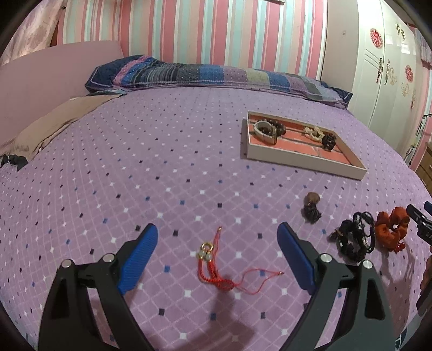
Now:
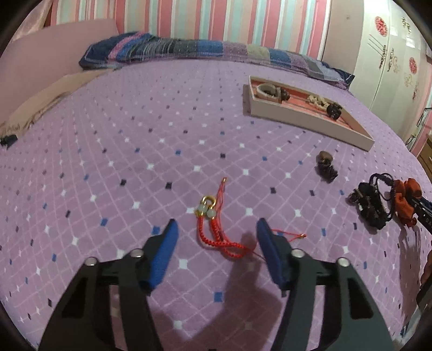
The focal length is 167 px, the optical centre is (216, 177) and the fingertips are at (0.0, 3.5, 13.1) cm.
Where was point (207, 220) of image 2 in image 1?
[206, 261]
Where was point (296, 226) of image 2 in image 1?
[276, 265]
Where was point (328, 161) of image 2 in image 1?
[313, 204]
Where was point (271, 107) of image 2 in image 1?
[266, 149]
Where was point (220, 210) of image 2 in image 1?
[216, 254]
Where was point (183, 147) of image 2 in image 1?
[186, 197]
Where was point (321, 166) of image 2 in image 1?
[306, 209]
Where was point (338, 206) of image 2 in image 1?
[319, 244]
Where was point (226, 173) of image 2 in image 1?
[222, 221]
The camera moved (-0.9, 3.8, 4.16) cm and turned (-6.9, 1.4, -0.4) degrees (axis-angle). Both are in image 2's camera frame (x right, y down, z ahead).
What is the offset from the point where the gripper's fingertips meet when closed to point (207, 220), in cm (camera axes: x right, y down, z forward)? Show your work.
Match in image 1: (206, 261)
Lens distortion: too large to triangulate
Depth ≈ 14.0 cm
Right of the camera = (x - centre x) × depth / focal length = (207 - 216) × 14.0 / 167 = -0.8 cm
Down from the camera = (y - centre y) × depth / focal length = (220 - 177) × 14.0 / 167 = 3.6 cm
From the fingertips = (right, down, depth) - fingertips = (-0.8, 3.6, 14.0) - (0.0, 3.5, 13.1) = (-0.8, 0.1, 0.9) cm
If I closed now, would that point be between the fingertips? maybe
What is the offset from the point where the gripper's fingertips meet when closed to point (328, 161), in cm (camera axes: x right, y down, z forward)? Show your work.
Match in image 1: (313, 204)
Lens distortion: too large to triangulate
Depth ≈ 19.7 cm
Right of the camera ≈ 15.9 cm
Down from the camera ≈ -2.3 cm
From the fingertips = (right, down, depth) - fingertips = (15.9, -2.3, 19.7) - (0.0, 3.5, 13.1) = (15.9, -5.8, 6.6) cm
If I closed now, would that point be between the fingertips? no
